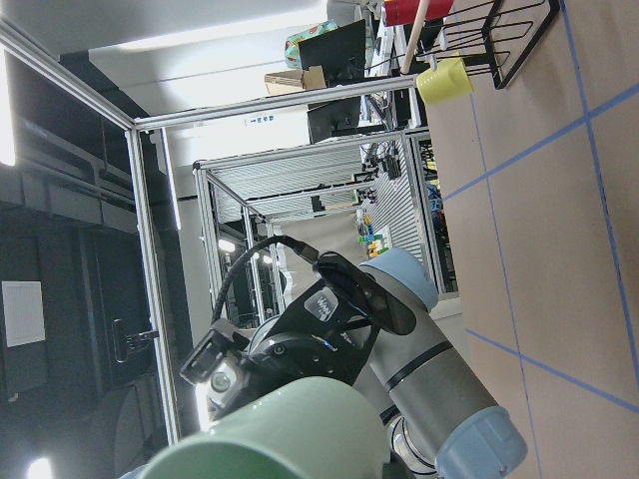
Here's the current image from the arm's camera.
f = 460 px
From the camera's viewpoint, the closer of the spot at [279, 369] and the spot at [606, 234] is the spot at [279, 369].
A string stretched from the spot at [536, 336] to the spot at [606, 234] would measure 35.0 cm.
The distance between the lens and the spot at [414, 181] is 209.2 cm.
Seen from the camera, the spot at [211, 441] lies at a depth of 15.7 cm.
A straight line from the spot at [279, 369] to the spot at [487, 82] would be 83.1 cm long.
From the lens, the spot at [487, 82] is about 93.5 cm away.
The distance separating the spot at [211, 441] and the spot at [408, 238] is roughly 227.5 cm.
